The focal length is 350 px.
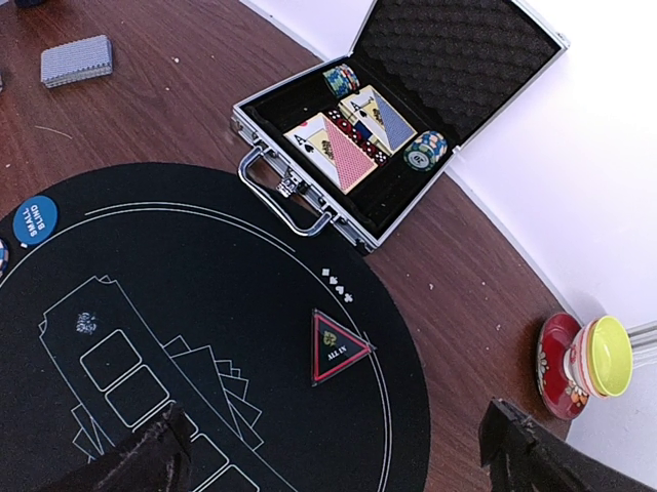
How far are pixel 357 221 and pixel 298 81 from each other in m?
0.191

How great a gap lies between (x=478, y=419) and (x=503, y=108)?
1.161 feet

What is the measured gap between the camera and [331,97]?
40.1 centimetres

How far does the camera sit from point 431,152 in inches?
15.80

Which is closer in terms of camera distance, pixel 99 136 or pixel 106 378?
pixel 106 378

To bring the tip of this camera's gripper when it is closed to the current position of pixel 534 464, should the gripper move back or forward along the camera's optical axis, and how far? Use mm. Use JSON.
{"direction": "back", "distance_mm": 29}

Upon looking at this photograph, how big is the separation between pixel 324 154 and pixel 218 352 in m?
0.221

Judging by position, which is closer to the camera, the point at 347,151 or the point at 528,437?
the point at 528,437

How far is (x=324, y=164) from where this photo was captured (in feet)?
1.148

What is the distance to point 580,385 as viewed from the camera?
355 millimetres

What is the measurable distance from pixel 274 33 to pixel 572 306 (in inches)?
25.77

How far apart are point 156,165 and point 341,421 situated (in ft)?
0.969

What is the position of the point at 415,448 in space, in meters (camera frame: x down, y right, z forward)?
(0.200, 0.079, 0.292)

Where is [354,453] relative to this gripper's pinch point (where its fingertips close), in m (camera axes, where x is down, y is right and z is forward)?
(0.133, 0.017, 0.179)

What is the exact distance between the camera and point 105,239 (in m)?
0.260

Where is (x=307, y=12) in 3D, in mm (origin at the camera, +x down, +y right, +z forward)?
(-349, -40, 447)

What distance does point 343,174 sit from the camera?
0.354 m

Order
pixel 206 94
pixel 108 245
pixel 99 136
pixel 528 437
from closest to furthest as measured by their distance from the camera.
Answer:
pixel 528 437 → pixel 108 245 → pixel 99 136 → pixel 206 94

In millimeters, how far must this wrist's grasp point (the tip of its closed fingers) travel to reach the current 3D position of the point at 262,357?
199

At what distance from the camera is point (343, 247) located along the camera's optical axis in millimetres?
349

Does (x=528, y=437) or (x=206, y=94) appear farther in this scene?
(x=206, y=94)

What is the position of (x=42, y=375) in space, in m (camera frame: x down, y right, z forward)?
(0.106, -0.233, 0.197)

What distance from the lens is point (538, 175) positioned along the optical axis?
406 millimetres

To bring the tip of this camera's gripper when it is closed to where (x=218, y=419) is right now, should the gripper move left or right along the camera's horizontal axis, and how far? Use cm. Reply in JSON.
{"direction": "left", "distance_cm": 9.4}

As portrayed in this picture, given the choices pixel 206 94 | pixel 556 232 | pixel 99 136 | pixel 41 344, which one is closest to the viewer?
pixel 41 344

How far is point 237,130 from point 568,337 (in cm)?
52.6

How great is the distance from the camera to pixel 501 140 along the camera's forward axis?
0.411 m
